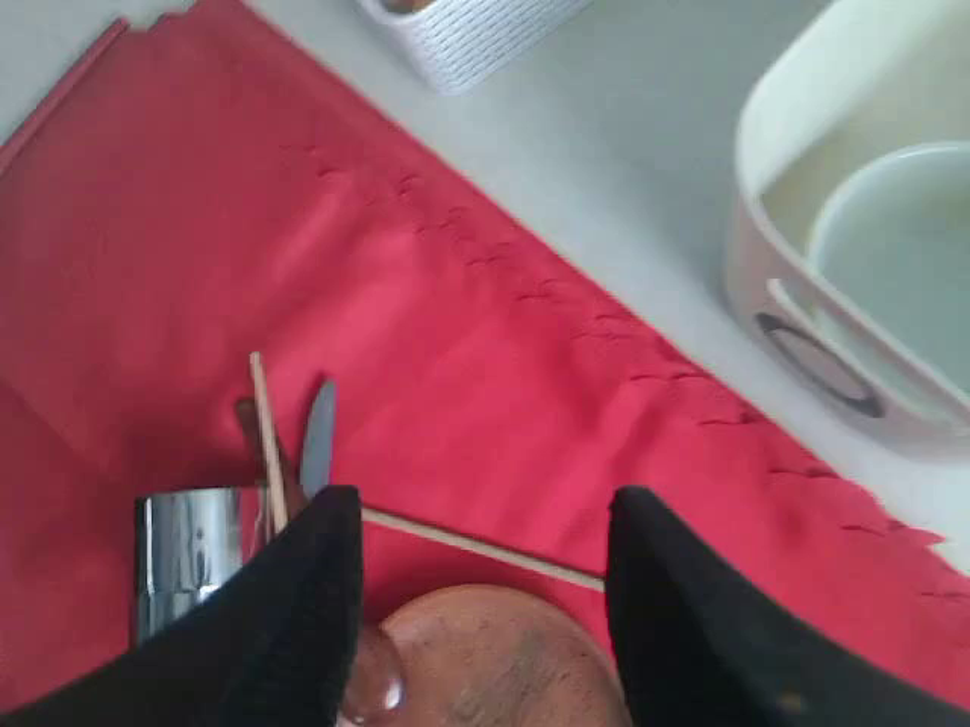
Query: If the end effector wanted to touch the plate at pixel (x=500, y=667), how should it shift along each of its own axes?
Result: right 0.011 m; down 0.202 m; forward 0.178 m
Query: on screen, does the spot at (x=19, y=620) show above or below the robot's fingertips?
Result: below
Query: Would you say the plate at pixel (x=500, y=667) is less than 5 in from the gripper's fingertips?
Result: nope
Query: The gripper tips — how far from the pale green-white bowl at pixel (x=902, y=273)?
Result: 0.332 m
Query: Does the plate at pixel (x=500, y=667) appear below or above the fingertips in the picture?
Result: below
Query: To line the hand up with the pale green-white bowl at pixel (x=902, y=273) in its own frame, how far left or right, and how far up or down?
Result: right 0.211 m; down 0.030 m
